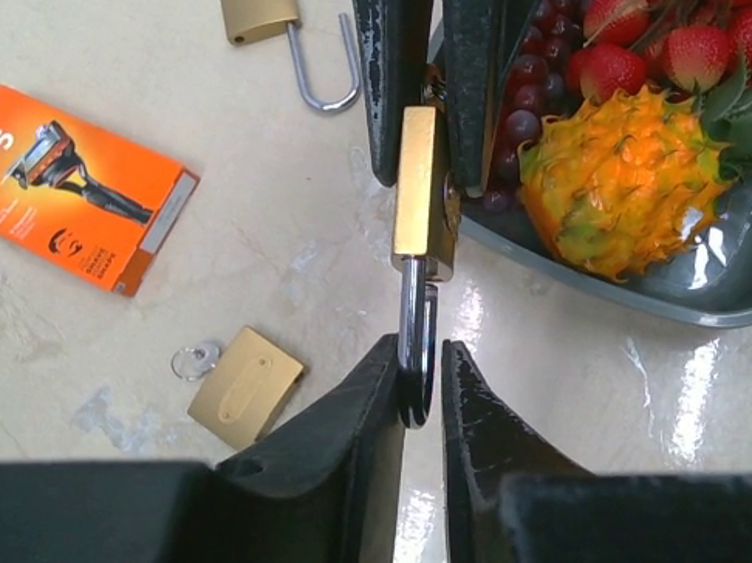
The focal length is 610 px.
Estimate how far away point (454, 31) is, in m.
0.113
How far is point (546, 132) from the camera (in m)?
0.339
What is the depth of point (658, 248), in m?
0.321
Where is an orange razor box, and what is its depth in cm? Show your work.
Position in the image: (87, 198)
Edge pixels: (32, 250), (97, 126)
Span in pixels = √((97 - 32)² + (250 - 126)²) = 140 px
Real span ≈ 9.9 cm
Distance from the camera = focal length · real span / span in pixels = 610 · 9.9 / 140 = 43.1 cm
